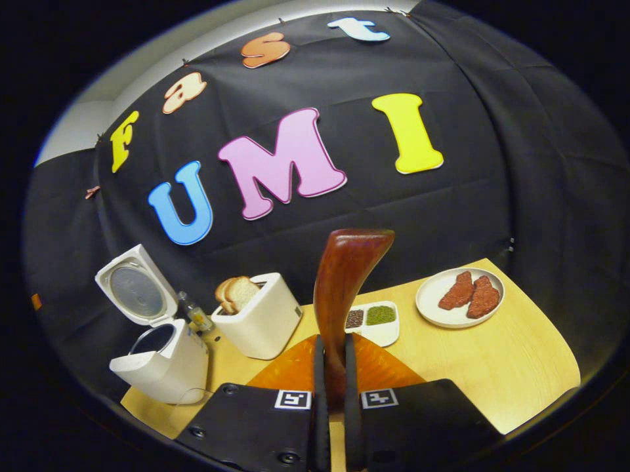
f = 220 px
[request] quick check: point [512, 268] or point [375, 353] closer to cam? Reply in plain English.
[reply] Point [375, 353], by the look of it.
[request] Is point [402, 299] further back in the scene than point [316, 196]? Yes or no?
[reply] no
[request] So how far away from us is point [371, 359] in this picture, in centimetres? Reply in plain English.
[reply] Roughly 9.4 centimeters from the viewpoint.
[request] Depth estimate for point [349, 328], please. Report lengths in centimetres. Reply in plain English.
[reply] It's roughly 43.9 centimeters from the lens.
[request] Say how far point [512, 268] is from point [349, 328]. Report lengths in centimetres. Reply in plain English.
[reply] They're about 76.8 centimeters apart.
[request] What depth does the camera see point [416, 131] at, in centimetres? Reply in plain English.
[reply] Approximately 53.2 centimeters.
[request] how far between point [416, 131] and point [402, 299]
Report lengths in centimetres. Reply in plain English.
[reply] Just about 56.8 centimeters.
